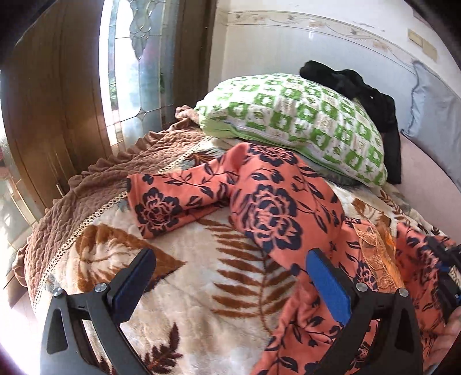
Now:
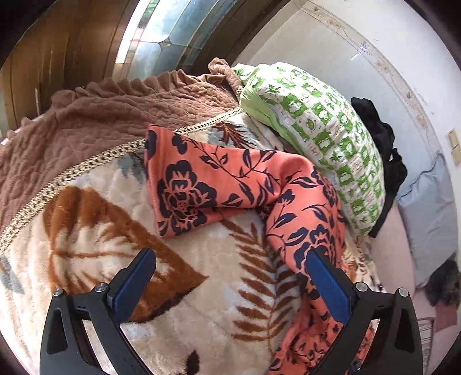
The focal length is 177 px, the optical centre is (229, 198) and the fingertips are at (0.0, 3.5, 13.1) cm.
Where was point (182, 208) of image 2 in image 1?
[160, 218]
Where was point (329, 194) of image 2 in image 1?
[272, 157]
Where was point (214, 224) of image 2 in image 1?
[191, 224]
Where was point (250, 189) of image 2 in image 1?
[210, 188]
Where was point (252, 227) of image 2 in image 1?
[229, 219]
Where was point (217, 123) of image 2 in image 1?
[188, 156]
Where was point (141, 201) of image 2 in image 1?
[133, 222]
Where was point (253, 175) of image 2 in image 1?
[216, 178]
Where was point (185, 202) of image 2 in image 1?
[160, 214]
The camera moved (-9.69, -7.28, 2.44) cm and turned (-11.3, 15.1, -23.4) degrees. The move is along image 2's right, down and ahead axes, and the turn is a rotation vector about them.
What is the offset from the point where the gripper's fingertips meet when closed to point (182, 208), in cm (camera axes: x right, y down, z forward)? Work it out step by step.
Match in image 1: (160, 218)
Lens distortion: too large to triangulate
Depth ≈ 16.2 cm
Right of the camera ≈ -4.5 cm
Down from the camera ≈ 0.9 cm
Offset = (right, down, depth) − fingertips = (-4.5, 0.9, 16.2) − (0.0, 3.5, 13.1) = (-4.5, -2.6, 3.1) cm
If I closed now, would that point be between the fingertips? no
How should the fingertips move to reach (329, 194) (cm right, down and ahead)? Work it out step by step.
Match in image 1: (272, 157)
Lens distortion: too large to triangulate
Depth ≈ 19.0 cm
Right of the camera ≈ 12.1 cm
Down from the camera ≈ -0.5 cm
Offset = (right, down, depth) − fingertips = (12.1, -0.5, 19.0) − (0.0, 3.5, 13.1) = (12.1, -4.0, 5.9) cm
If I closed now, would that point be between the fingertips? no
